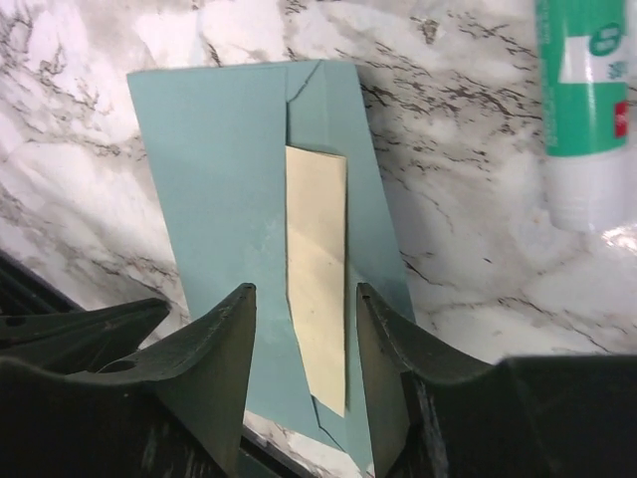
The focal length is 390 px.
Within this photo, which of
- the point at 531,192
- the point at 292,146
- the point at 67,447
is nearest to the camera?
the point at 67,447

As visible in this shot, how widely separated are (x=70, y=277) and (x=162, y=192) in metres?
0.17

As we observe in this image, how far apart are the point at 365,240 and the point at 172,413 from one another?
0.11 metres

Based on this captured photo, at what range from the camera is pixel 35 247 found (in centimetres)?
33.5

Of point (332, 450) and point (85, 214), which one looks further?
point (85, 214)

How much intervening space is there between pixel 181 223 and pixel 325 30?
13.3 cm

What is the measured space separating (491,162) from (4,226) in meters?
0.41

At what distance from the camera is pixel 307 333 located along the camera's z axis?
20.7 centimetres

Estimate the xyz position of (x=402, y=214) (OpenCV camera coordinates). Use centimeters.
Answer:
(3.2, -1.1, 15.5)

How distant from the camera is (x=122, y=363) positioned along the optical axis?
0.08m

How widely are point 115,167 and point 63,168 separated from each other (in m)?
0.06

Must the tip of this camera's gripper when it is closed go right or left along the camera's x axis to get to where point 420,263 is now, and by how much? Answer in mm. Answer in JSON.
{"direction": "right", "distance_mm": 47}

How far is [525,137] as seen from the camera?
0.406 feet

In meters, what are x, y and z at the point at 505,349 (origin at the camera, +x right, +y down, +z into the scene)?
(0.075, 0.044, 0.159)

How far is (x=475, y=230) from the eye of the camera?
0.14 m

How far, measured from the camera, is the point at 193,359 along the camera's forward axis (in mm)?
80

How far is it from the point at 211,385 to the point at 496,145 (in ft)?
0.37

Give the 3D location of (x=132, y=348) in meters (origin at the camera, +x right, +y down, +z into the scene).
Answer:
(-0.127, 0.072, 0.261)

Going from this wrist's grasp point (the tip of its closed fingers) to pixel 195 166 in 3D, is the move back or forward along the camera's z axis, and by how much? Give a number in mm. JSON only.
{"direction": "forward", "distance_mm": 49}

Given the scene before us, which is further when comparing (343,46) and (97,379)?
(343,46)

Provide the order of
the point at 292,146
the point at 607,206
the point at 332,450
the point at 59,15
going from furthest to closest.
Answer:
the point at 332,450 → the point at 59,15 → the point at 292,146 → the point at 607,206

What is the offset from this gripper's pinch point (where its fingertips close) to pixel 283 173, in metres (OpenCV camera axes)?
(-0.011, -0.049, 0.024)

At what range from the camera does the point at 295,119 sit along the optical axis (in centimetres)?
15.9

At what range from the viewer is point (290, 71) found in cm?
15.1

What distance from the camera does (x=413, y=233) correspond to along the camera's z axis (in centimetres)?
15.7

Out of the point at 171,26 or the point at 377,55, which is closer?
the point at 377,55

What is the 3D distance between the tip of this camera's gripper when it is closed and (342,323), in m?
0.05
